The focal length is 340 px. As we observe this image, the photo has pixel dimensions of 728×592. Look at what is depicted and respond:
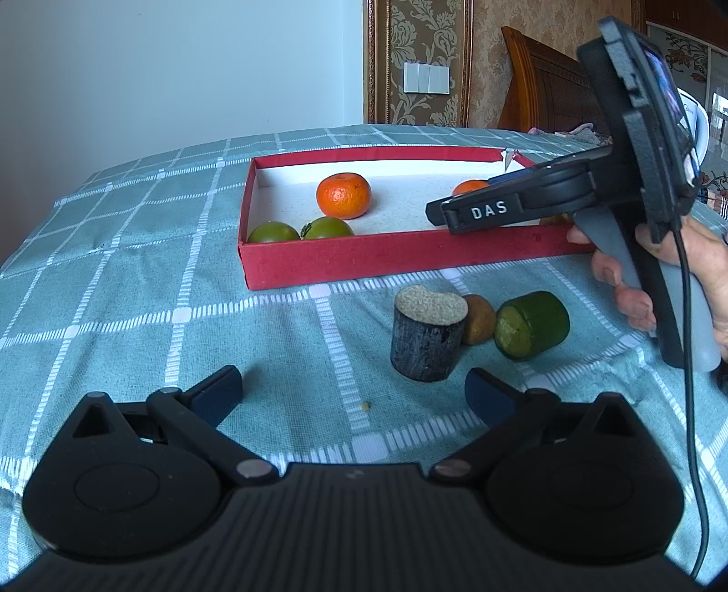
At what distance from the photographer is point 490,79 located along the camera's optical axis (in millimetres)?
1015

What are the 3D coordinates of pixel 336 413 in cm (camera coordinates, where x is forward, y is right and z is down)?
(14.5, -0.8, 5.6)

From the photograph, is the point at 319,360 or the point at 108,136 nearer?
the point at 319,360

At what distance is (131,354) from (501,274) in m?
0.249

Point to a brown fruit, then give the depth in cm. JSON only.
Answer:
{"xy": [480, 318], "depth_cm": 16.5}

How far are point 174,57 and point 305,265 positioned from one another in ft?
2.401

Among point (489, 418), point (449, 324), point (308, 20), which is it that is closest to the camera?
point (489, 418)

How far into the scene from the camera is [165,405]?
8.1 centimetres

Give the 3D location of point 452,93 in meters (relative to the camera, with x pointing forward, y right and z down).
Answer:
(0.908, 0.310, -0.609)

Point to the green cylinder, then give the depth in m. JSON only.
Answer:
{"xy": [532, 325], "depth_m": 0.151}

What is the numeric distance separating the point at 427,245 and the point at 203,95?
737mm

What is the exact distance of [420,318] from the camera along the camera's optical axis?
0.479 feet

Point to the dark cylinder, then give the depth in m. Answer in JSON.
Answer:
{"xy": [428, 336], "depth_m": 0.146}

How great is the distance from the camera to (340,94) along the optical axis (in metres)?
0.824

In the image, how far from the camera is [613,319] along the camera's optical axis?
0.188 meters

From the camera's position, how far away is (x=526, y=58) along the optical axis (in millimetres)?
924

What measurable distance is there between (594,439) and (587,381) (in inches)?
4.48

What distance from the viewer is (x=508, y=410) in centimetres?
9.8

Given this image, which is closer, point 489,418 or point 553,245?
point 489,418

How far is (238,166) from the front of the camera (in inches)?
16.53
